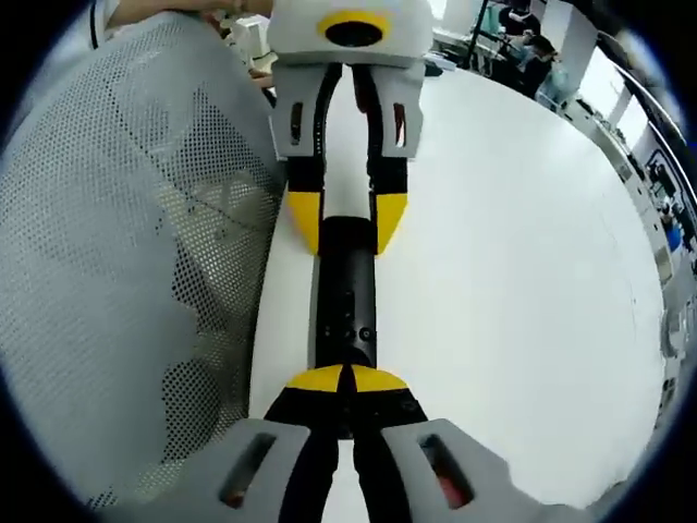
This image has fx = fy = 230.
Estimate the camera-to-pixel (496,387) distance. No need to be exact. ~0.13 meters.
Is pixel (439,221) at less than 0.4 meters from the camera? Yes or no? Yes.
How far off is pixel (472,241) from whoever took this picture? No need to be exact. ~0.18 meters.
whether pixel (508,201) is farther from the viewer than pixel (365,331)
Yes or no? Yes.
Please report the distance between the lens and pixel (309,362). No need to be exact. ~0.14 meters.
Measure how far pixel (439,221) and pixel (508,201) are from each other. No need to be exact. ~0.11 meters.
